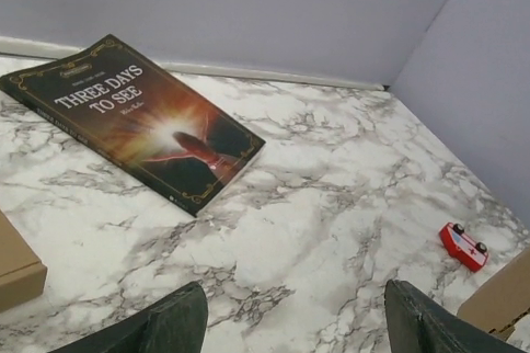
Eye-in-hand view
* **forward distance from the jaw tips along the gripper's axis to the book at (106,94):** 297 mm
* **the plain brown cardboard box at (3,275) left-right offset from the fingertips:** Left: 170 mm
* **fingertip approach distance the plain brown cardboard box at (3,275):** 58 mm
* **sideways offset of the book at (106,94) from fingertips:** Left: 197 mm
